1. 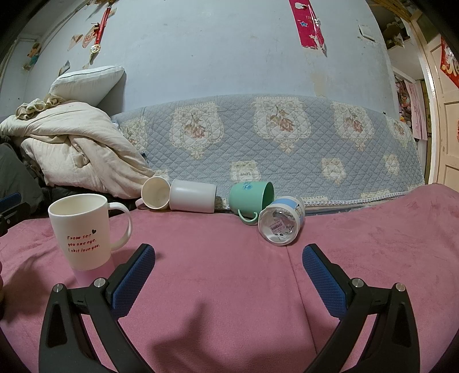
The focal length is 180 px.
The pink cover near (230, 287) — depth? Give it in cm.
20.0
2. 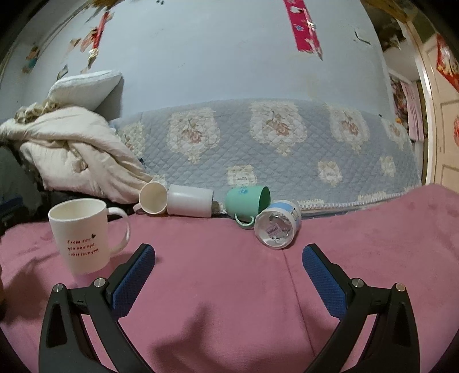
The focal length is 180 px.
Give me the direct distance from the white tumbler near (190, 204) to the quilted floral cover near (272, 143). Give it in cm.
32.2
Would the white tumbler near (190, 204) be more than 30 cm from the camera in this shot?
Yes
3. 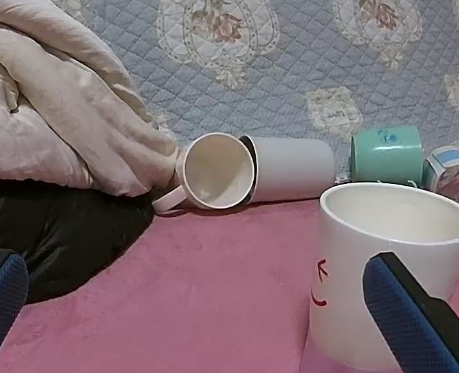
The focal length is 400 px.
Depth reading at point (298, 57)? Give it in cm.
59.7
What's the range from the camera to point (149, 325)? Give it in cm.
25.3
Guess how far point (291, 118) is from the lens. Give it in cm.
59.2
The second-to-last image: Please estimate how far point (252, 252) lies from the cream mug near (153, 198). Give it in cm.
28.3
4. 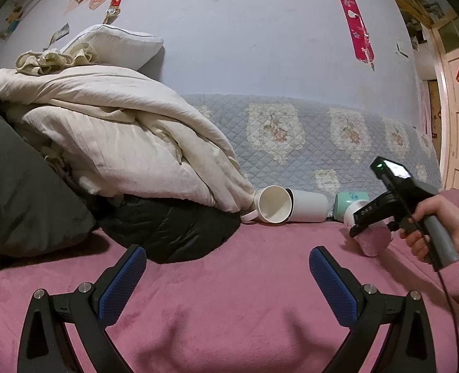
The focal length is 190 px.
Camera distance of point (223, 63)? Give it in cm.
61.4
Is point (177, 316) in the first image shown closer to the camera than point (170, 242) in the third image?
Yes
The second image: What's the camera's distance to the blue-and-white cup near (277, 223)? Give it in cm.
31.5
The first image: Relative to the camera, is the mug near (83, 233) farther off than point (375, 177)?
No
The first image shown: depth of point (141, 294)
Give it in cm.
16.5
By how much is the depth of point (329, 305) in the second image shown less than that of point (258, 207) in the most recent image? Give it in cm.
33.5
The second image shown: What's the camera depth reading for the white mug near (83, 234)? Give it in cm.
12.9
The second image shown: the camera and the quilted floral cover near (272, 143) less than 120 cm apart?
Yes
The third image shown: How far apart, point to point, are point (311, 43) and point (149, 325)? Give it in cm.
50.6
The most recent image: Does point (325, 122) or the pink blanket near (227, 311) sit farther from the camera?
point (325, 122)
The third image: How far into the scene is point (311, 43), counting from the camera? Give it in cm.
59.9
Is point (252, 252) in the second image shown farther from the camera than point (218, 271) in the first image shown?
Yes
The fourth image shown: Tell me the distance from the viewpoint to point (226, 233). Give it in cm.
34.6
